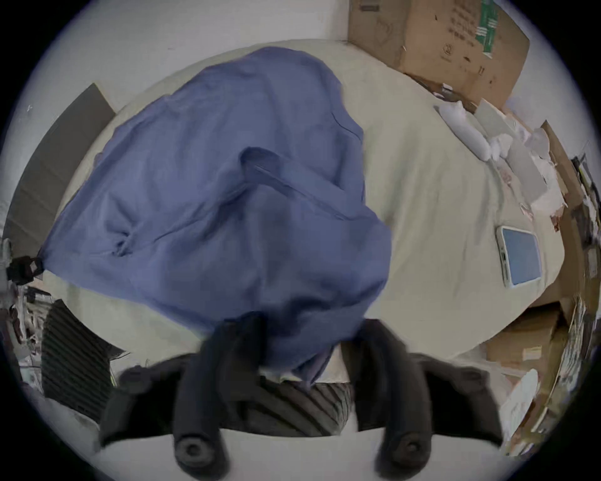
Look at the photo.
the spot at pixel (193, 127) camera depth - 0.194 metres
the spot at pixel (388, 95) observed depth - 0.212 metres
distant one of the spot at pixel (363, 115), the spot at pixel (378, 200) - The spot at pixel (363, 115)
farther from viewpoint the spot at pixel (191, 163) vs the spot at pixel (428, 205) - The spot at pixel (191, 163)
the spot at pixel (378, 200) to the spot at pixel (388, 95) straight line - 0.237 metres
the spot at pixel (165, 171) z distance from camera - 0.186 metres
